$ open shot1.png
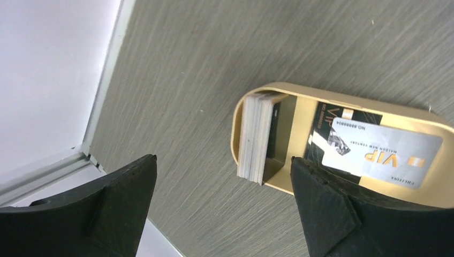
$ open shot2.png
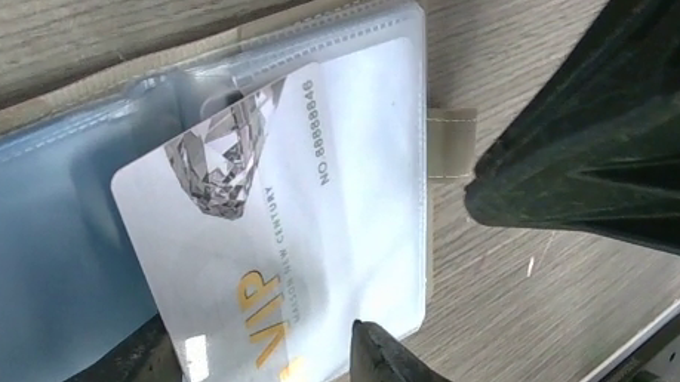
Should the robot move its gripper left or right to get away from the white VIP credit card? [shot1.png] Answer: left
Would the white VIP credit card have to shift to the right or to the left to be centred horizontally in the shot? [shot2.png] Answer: right
